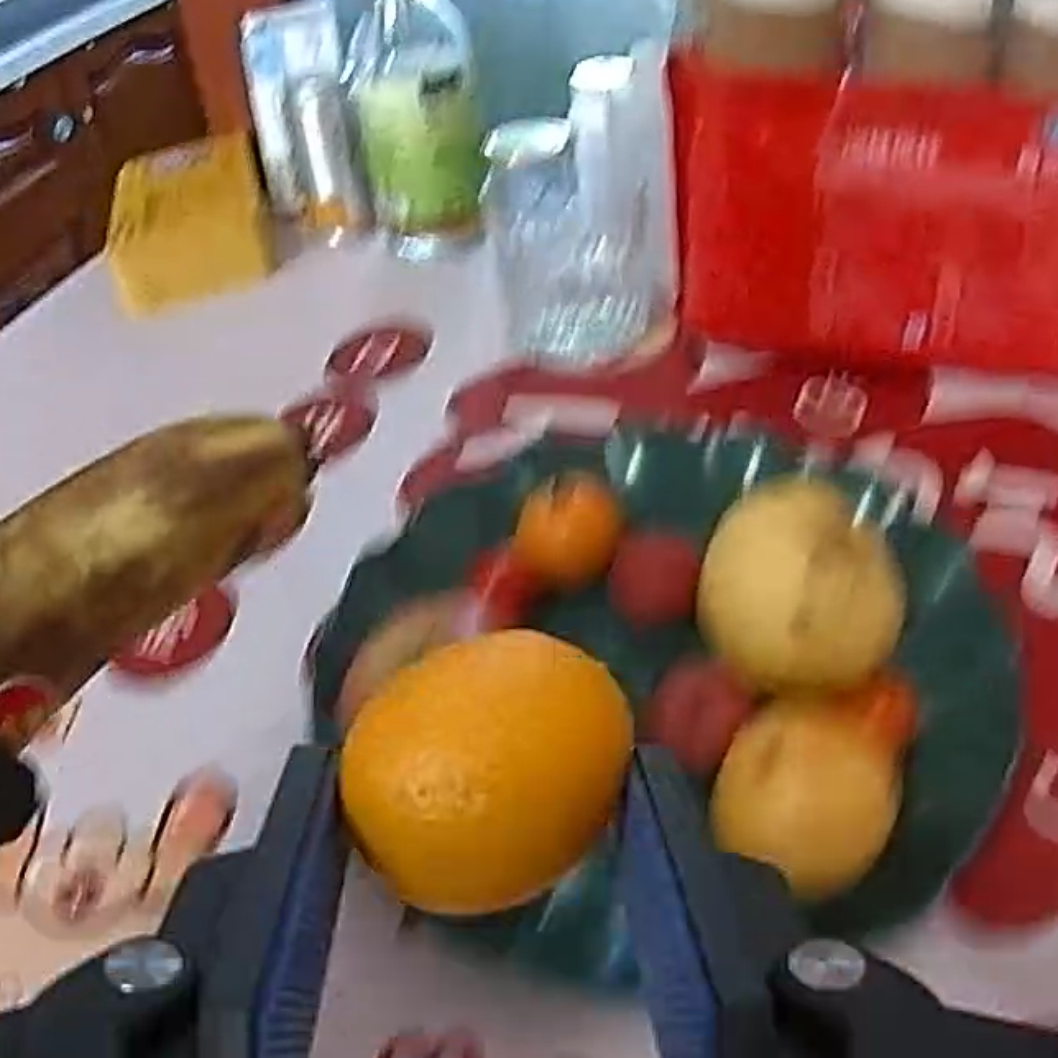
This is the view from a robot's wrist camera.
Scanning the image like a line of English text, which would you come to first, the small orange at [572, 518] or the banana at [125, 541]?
the banana
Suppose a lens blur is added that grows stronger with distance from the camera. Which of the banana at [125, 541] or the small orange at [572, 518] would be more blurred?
the small orange
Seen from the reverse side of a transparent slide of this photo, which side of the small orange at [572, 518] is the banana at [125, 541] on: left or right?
right
